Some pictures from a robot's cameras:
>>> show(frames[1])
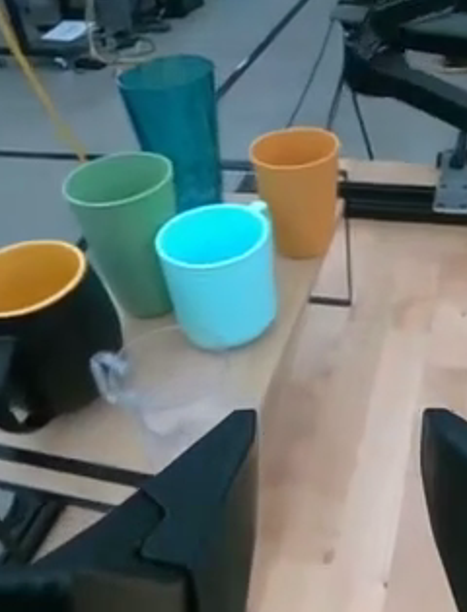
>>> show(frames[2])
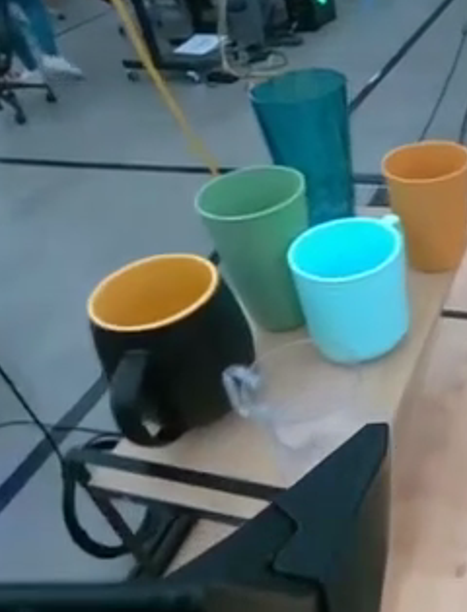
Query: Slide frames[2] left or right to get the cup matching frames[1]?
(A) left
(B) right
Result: A
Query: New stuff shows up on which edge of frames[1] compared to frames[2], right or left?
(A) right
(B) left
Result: A
